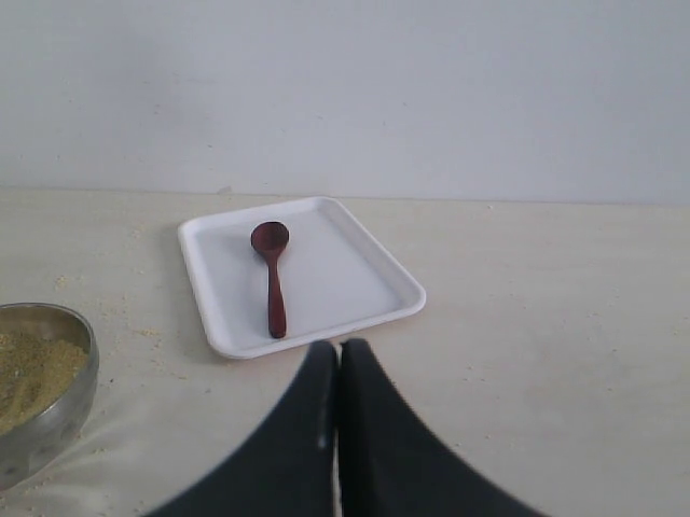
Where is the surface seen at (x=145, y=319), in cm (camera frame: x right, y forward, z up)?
(-17.5, 47.4, -7.4)

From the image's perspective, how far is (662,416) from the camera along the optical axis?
37.3cm

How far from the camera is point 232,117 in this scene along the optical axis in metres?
0.658

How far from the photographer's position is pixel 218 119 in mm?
661

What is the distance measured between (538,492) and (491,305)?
18.9 cm

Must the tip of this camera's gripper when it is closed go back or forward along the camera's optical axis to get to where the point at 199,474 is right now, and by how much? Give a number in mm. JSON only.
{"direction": "forward", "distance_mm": 214}

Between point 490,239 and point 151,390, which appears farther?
point 490,239

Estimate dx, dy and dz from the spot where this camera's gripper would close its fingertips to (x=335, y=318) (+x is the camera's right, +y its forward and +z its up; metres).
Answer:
(-0.006, 0.350, -0.041)

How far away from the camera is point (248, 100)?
0.645 metres

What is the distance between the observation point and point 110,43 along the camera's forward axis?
0.623 meters

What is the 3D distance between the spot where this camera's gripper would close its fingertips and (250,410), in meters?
0.283

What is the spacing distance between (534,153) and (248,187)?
364mm

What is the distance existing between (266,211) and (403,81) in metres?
0.223

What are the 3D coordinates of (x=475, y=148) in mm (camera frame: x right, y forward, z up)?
(163, 650, 108)

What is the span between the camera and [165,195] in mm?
709

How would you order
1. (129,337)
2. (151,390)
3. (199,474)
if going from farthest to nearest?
1. (129,337)
2. (151,390)
3. (199,474)

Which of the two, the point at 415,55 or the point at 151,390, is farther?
the point at 415,55

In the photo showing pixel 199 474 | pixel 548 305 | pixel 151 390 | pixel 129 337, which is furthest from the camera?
pixel 548 305

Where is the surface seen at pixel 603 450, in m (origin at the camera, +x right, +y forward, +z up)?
(0.169, 0.348, -0.139)

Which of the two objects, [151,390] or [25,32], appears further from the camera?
[25,32]

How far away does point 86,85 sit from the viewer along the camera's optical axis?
2.139 ft

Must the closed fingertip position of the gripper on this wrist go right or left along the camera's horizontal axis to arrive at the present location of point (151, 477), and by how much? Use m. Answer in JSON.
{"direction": "left", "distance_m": 0.118}

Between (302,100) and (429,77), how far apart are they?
0.152 meters

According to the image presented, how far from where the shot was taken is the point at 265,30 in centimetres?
60.1

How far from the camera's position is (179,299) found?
0.500 m

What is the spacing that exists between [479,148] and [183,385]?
0.438m

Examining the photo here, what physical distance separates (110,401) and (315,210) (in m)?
0.340
